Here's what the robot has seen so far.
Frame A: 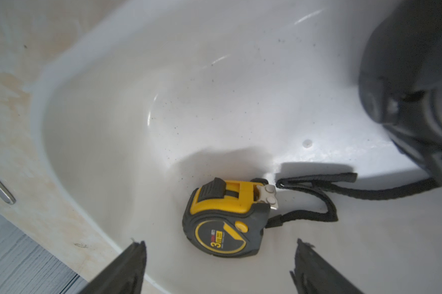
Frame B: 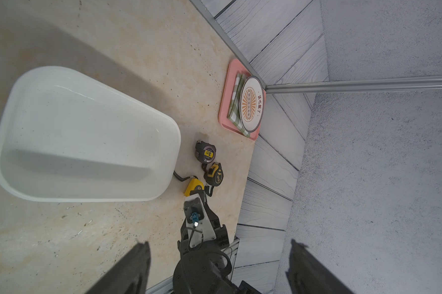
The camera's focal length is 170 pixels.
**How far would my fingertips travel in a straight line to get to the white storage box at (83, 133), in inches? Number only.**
12.0

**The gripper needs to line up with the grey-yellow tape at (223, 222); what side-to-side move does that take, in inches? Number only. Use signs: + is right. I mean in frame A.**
0.3

